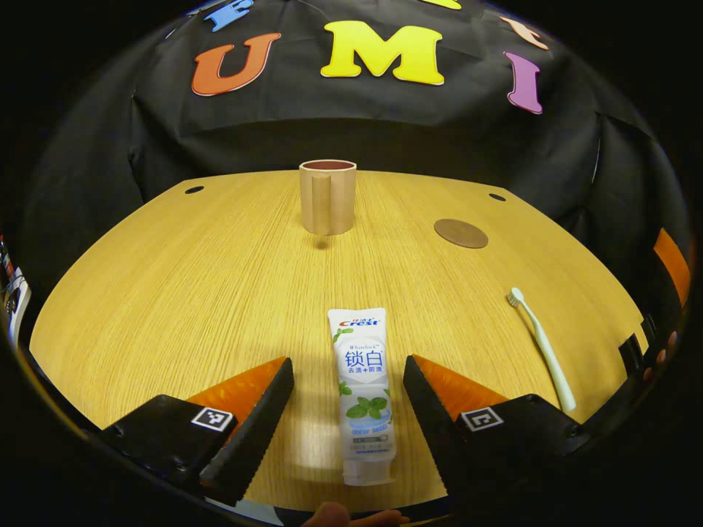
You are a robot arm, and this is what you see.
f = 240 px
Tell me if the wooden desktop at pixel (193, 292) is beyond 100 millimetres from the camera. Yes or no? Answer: yes
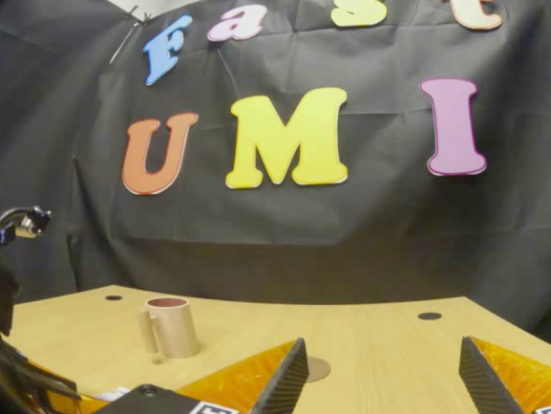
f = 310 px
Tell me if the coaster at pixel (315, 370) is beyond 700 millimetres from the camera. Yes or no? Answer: no
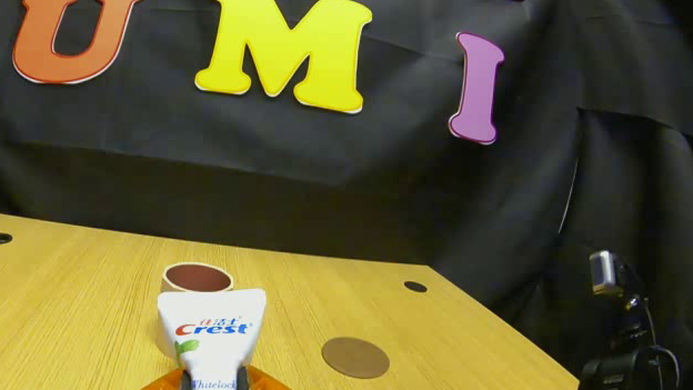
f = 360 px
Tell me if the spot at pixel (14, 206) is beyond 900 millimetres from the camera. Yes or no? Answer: no
